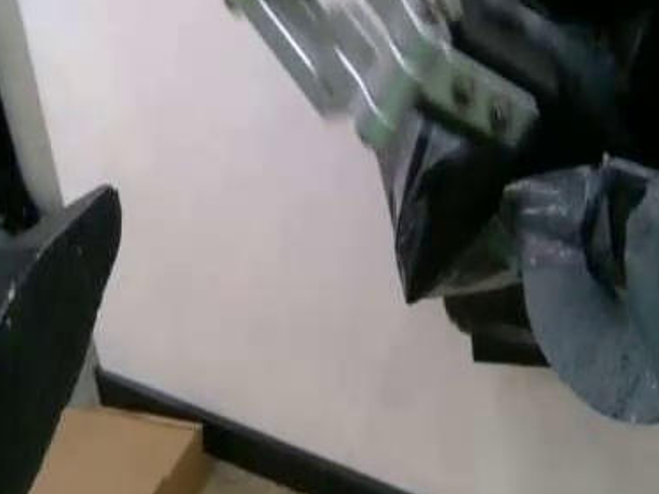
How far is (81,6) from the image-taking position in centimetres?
66.8

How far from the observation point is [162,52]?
62.0 centimetres

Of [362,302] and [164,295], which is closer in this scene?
[362,302]

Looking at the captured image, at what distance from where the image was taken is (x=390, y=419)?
60.2 centimetres

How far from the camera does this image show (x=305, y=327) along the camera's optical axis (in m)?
0.627

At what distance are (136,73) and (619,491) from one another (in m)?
0.574

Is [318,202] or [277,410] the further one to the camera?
[277,410]

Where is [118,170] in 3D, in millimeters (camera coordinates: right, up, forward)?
(-271, 74, 722)

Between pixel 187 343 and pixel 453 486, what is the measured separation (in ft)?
1.183

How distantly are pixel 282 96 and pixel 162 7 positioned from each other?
0.166m

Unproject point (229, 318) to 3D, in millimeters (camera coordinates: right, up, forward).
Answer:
(-120, -63, 691)

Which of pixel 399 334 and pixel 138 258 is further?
pixel 138 258

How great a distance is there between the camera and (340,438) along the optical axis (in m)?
0.649

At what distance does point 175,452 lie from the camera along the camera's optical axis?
0.708m

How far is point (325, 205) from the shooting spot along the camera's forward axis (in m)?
0.564

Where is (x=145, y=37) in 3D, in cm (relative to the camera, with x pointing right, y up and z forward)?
(-20.8, 17.6, 62.8)

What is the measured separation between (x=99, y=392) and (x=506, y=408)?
2.148 feet

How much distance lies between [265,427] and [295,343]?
0.120 metres

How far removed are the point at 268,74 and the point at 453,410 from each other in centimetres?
29.7

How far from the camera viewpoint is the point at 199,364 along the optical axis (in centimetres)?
75.2

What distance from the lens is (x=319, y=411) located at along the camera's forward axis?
25.82 inches
